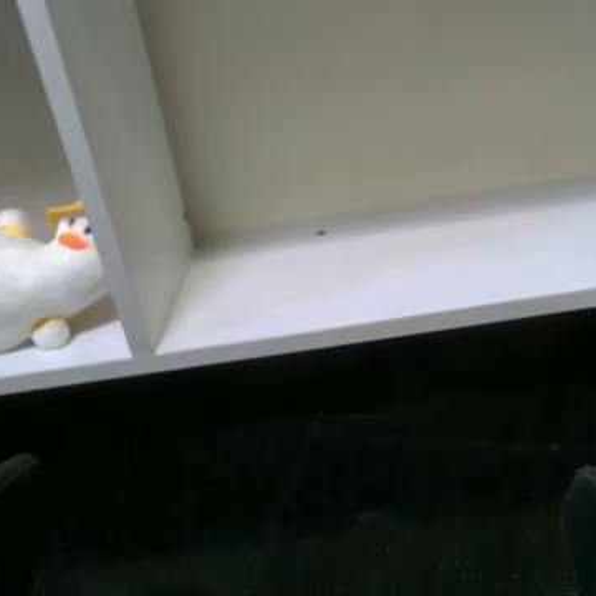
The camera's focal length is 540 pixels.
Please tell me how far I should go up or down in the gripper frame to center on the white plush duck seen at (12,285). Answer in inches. 3.0in down
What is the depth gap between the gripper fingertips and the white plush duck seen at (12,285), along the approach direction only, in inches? 8.8in
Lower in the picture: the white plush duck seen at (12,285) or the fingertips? the fingertips
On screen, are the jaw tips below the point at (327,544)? no
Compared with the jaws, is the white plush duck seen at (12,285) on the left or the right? left
